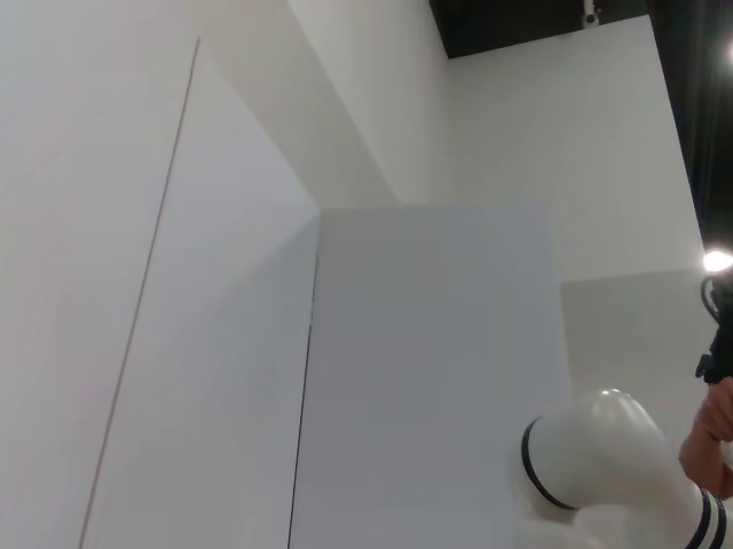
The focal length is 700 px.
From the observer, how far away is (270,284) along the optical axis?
100.6 cm

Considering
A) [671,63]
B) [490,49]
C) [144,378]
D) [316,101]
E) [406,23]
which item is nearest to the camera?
[144,378]

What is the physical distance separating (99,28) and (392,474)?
66.6cm

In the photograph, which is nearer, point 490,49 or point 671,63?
point 490,49

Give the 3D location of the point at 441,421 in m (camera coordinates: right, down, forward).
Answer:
(0.118, 0.205, 0.997)

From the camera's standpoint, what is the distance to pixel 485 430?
974 millimetres

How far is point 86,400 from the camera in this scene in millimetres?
619

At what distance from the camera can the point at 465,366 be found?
3.372 feet

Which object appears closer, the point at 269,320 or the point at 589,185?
the point at 269,320

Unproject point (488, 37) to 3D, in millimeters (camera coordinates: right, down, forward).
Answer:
(503, -937, 2727)

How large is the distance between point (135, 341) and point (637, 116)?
2136mm

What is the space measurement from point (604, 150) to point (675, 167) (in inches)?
9.25

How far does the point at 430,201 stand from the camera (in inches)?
86.96

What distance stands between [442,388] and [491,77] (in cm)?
195.7

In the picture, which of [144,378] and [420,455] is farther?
[420,455]

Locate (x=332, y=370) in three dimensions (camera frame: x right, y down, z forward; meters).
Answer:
(-0.040, 0.143, 1.078)

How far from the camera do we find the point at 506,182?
2467 mm

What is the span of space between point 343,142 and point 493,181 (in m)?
1.086

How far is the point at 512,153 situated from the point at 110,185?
2.027 meters

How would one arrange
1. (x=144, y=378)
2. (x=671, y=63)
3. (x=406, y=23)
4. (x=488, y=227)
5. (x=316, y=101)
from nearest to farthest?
(x=144, y=378)
(x=488, y=227)
(x=316, y=101)
(x=406, y=23)
(x=671, y=63)

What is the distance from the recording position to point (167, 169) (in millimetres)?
777

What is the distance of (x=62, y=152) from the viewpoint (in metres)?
0.620

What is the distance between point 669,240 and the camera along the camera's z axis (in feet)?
7.024
